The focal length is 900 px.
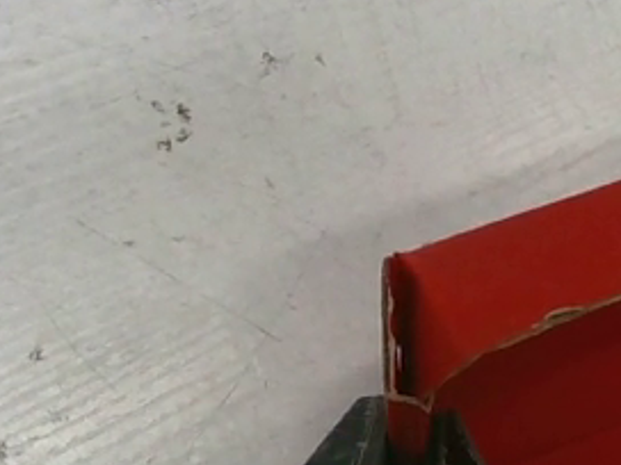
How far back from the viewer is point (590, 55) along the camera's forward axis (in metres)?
0.23

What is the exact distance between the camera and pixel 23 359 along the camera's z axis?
18.1 cm

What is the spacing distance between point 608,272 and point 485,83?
104mm

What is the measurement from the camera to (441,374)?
0.12 metres

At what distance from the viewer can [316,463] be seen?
0.365 feet

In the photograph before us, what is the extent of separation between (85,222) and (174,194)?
1.9 centimetres

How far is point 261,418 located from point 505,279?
7.7 centimetres

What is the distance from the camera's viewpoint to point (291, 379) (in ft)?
0.62

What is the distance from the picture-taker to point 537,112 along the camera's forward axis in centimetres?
21.8

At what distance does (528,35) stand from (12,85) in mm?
119

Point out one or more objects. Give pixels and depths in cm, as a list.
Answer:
- red wall (405, 450): 11.5 cm

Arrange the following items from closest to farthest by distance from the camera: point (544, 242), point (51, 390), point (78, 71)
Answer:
point (544, 242), point (51, 390), point (78, 71)

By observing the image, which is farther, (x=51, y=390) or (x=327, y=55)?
(x=327, y=55)

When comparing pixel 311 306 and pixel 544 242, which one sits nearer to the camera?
pixel 544 242

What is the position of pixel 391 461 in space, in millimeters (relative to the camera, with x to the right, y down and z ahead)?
(10, 29, 111)

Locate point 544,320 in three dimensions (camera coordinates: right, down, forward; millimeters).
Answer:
(32, 12, 118)

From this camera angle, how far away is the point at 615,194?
135 millimetres

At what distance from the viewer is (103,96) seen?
7.89 inches
